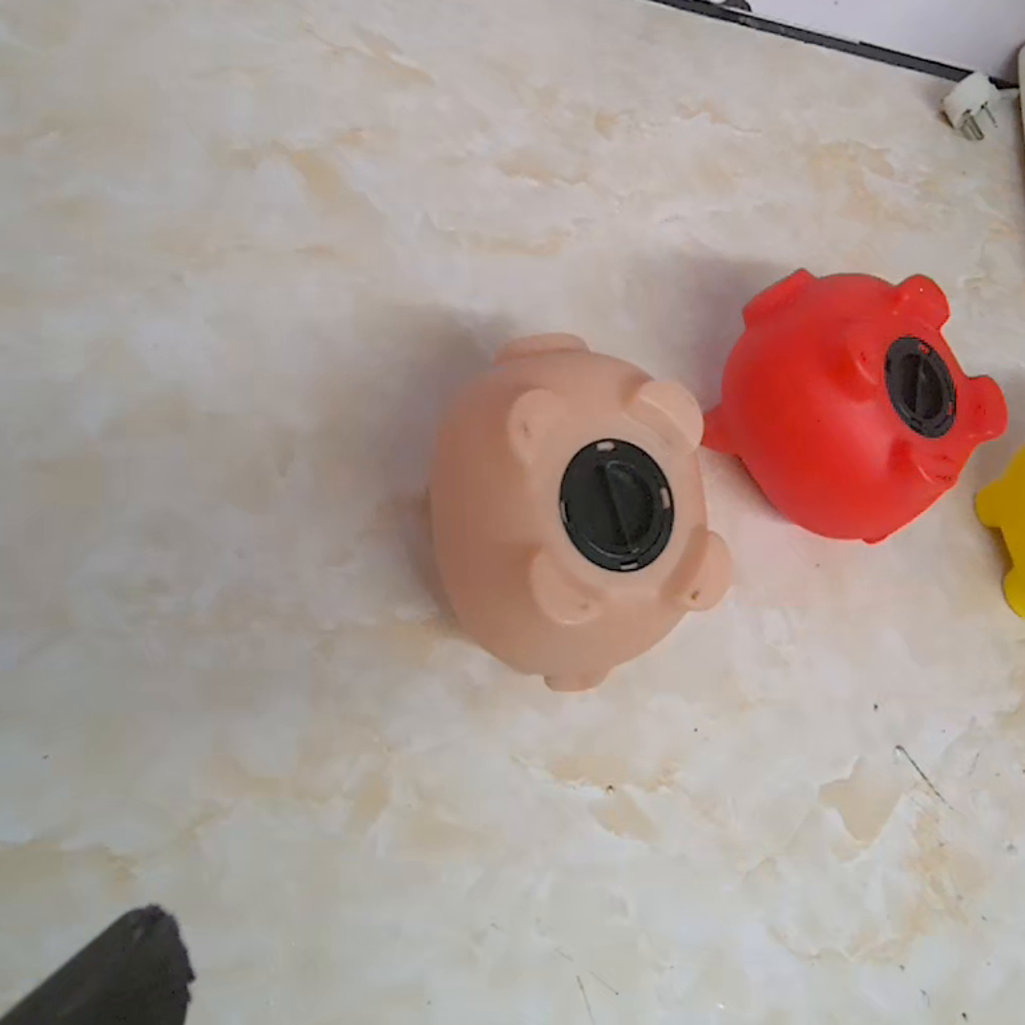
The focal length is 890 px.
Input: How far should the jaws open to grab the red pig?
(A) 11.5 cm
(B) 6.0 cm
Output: (A) 11.5 cm
